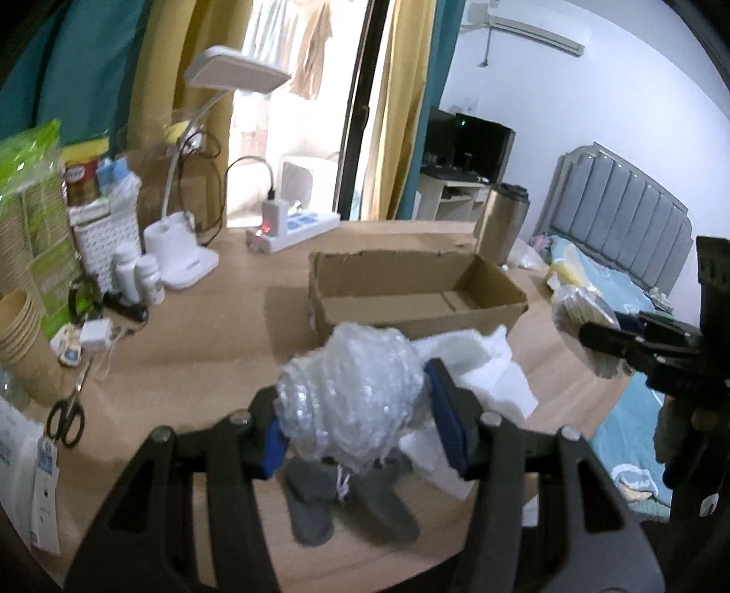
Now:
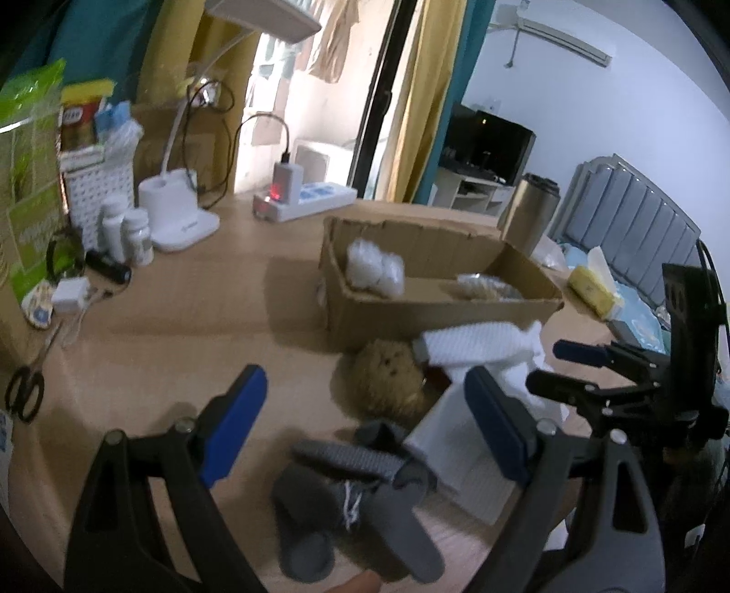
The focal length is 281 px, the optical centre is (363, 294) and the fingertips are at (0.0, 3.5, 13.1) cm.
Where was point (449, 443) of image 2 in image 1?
[421, 434]
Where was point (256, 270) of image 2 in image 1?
[256, 299]
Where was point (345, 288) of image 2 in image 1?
[329, 316]
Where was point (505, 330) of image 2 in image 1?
[467, 337]
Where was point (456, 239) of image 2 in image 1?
[426, 258]
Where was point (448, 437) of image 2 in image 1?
[420, 429]
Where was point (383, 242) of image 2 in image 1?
[361, 270]
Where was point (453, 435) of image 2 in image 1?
[424, 427]
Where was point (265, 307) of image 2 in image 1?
[267, 332]
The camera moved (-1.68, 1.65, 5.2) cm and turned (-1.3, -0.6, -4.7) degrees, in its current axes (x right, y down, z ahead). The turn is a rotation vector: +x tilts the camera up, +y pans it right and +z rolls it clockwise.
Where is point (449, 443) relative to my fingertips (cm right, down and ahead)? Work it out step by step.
In image 1: (421, 434)
Lens distortion: too large to triangulate
Depth by eye ~ 15.6 cm
Right of the camera ~ 5.6 cm
Down from the camera ~ 9.6 cm
From the fingertips = (right, down, depth) - fingertips = (5.6, 9.6, 15.6) - (0.0, 3.5, 13.1) = (5.6, 6.1, 2.5) cm
Would closing now pinch that exact spot? no
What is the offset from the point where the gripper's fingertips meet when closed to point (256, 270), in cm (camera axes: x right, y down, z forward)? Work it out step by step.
In image 1: (256, 299)
Lens distortion: too large to triangulate
Depth by eye ~ 29.2 cm
Right of the camera ~ -11.7 cm
Down from the camera ~ -2.7 cm
From the fingertips = (right, down, depth) - fingertips = (-11.7, -2.7, 29.2) - (0.0, 3.5, 13.1) = (-11.7, -6.2, 16.1) cm
Would closing now pinch that exact spot? no
